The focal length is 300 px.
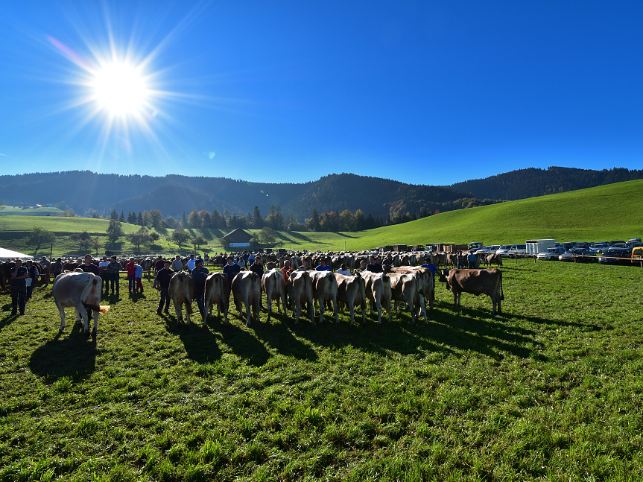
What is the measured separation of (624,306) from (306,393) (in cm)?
1292

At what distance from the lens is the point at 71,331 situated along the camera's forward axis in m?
9.74

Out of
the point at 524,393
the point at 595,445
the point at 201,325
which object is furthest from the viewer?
the point at 201,325

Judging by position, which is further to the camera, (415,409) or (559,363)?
(559,363)

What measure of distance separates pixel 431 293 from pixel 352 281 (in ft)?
12.7

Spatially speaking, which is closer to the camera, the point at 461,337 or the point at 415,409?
the point at 415,409

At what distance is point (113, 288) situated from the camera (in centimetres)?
1764

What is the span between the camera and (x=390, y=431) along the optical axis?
14.5ft

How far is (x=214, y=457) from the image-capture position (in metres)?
3.91

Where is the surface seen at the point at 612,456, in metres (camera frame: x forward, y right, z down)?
(3.82, 3.66, 2.73)

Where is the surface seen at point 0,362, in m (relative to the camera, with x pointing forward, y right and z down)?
(7.06, -7.54, 2.87)

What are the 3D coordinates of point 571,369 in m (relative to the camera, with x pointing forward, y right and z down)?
(6.25, 5.14, 2.66)

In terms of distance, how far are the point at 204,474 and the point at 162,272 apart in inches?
402

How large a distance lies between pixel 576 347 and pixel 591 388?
2427 mm

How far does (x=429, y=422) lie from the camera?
4637 mm

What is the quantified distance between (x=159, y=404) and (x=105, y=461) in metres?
1.39

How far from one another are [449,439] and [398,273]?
762 cm

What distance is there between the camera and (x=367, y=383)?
19.3 feet

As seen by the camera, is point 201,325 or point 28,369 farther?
point 201,325

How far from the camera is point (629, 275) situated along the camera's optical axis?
19.7m

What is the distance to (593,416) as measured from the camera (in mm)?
4616

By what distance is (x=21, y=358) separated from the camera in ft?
24.0

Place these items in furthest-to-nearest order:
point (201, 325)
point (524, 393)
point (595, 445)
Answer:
point (201, 325) > point (524, 393) > point (595, 445)
